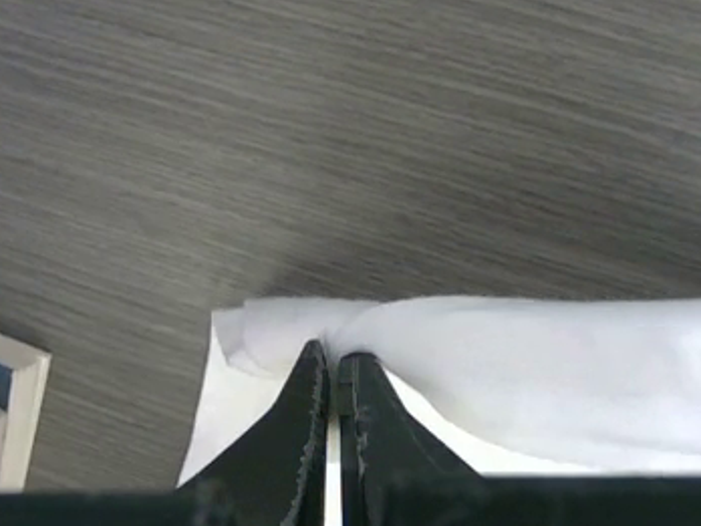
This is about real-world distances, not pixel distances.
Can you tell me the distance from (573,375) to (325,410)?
10.9 cm

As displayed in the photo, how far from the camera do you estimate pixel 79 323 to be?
0.300 meters

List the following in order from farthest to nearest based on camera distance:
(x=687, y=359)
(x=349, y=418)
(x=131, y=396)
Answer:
(x=131, y=396)
(x=687, y=359)
(x=349, y=418)

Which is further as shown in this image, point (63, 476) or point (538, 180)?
point (63, 476)

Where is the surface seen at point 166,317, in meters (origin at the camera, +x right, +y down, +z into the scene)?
(-0.068, 0.020, 0.292)

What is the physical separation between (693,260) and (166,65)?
18.8cm

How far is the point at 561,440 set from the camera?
210 millimetres

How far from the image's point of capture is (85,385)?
0.998 feet

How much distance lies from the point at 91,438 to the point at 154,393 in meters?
0.034

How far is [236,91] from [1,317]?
0.427 feet

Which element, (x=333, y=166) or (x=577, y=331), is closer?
(x=577, y=331)

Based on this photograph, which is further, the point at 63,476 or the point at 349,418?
the point at 63,476

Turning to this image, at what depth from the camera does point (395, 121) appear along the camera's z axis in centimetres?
26.2

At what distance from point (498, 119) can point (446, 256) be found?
0.048 metres

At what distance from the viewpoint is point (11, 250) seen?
0.301 metres

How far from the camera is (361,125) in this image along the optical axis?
0.264 m

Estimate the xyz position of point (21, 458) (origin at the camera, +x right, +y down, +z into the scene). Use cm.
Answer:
(-12.8, 7.6, 30.8)

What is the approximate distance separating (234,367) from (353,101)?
0.103 meters

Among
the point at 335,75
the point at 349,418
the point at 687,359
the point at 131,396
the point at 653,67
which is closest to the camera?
the point at 349,418

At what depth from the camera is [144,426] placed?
30.2 centimetres

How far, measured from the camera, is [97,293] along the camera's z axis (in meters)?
0.296

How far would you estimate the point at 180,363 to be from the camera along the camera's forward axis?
29.4 centimetres

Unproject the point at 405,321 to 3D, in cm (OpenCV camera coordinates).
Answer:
(1.4, 1.5, 20.6)
